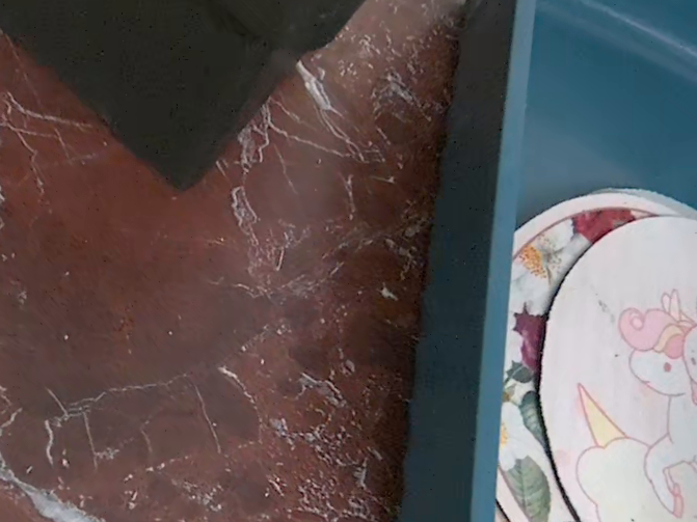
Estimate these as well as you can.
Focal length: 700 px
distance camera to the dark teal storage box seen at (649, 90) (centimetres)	43.8
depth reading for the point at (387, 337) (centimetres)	30.6
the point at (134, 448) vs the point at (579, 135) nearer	point at (134, 448)
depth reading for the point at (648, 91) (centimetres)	43.8
